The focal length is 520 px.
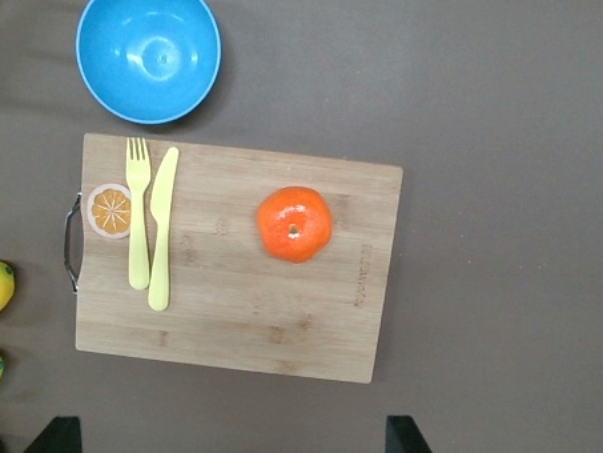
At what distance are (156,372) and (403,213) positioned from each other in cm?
32.5

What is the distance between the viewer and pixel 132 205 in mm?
520

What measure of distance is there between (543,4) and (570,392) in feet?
1.36

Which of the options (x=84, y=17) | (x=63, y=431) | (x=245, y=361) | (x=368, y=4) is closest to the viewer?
(x=63, y=431)

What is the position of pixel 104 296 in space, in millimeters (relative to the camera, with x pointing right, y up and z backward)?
(-212, -75, -542)

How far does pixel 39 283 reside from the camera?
548mm

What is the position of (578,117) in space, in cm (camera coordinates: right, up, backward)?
(28.2, 11.1, -54.5)

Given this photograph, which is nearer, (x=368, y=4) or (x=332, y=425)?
(x=368, y=4)

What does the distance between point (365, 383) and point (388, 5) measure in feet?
1.29

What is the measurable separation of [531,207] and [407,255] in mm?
138

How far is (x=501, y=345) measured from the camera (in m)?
0.58

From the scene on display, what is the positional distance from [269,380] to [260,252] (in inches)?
5.89

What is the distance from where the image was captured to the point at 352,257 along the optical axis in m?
0.55

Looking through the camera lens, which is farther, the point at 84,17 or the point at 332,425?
the point at 332,425

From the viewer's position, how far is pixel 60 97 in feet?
1.70

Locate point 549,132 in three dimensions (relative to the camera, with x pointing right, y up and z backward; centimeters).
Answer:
(25.4, 9.6, -54.6)

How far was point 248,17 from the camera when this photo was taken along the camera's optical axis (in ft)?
1.69

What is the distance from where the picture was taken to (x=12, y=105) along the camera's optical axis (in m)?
0.52

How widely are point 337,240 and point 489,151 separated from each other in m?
0.18

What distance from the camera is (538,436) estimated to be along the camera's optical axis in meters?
0.60

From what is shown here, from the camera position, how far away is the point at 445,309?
1.875 feet

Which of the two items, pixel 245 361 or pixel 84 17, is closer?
pixel 84 17

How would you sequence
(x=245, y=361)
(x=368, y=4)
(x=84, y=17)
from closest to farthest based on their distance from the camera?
(x=84, y=17), (x=368, y=4), (x=245, y=361)
